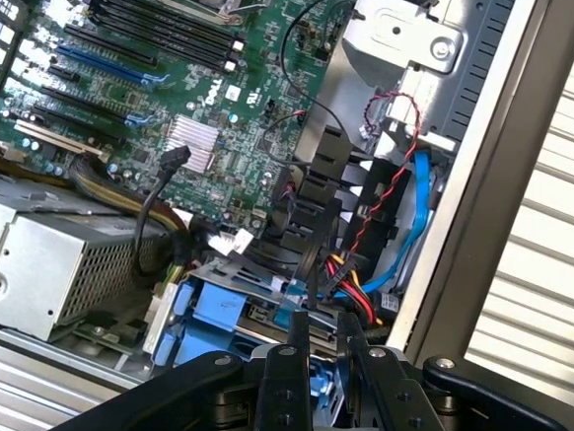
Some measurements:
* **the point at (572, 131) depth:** 39 cm
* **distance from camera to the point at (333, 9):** 38 cm
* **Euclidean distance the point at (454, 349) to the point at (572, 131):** 31 cm
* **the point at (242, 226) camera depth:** 38 cm
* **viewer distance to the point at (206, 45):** 38 cm
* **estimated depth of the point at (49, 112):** 37 cm
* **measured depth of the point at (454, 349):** 22 cm
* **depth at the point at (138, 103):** 38 cm
